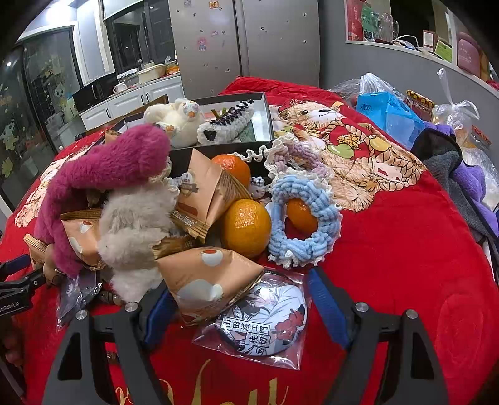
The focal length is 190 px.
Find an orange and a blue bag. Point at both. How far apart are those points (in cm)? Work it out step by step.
Orange: at (238, 168), depth ≈ 14.4 cm
Blue bag: at (385, 110), depth ≈ 20.8 cm
Offset in the image plane ≈ 26.2 cm
Depth offset = 20.8 - 14.4 = 6.4 cm
Total distance = sqrt(offset in the image plane^2 + depth offset^2) = sqrt(26.2^2 + 6.4^2) = 27.0 cm
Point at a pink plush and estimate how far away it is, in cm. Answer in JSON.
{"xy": [137, 156], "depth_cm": 9.9}
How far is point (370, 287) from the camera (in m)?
0.105
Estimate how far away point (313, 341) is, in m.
0.089
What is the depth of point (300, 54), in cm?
83.6
